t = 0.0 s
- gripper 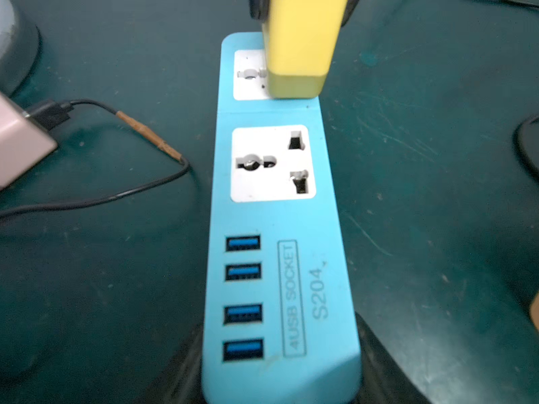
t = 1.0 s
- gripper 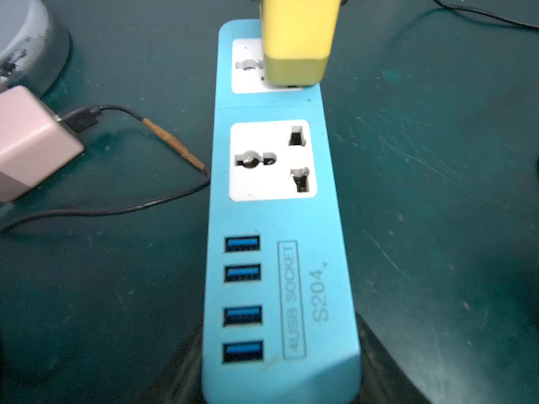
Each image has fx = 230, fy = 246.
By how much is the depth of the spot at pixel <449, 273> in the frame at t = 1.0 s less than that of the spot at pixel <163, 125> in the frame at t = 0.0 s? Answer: 1.3 inches
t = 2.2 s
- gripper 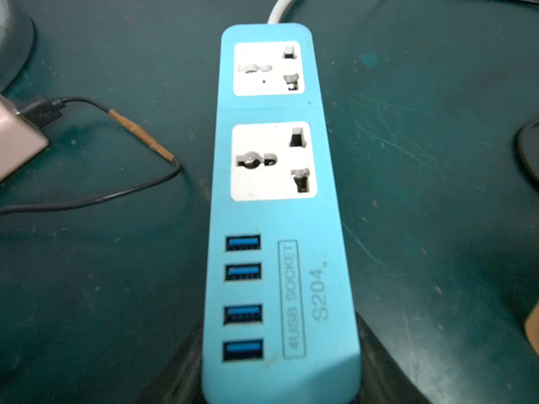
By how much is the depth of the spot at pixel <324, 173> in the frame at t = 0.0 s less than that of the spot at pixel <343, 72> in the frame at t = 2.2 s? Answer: 2.2 inches
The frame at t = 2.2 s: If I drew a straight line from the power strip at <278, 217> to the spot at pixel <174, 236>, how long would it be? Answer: about 2.3 inches
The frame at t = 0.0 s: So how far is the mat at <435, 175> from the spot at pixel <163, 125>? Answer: about 6.2 inches
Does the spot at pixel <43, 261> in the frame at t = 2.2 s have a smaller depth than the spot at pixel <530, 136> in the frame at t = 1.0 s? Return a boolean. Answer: true
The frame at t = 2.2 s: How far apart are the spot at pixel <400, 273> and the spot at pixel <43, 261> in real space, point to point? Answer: about 6.3 inches
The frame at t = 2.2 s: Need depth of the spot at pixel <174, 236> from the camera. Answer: about 4.4 inches
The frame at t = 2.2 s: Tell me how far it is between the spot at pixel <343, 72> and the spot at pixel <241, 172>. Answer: about 4.1 inches
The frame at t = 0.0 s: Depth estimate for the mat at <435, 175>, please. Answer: about 4.7 inches
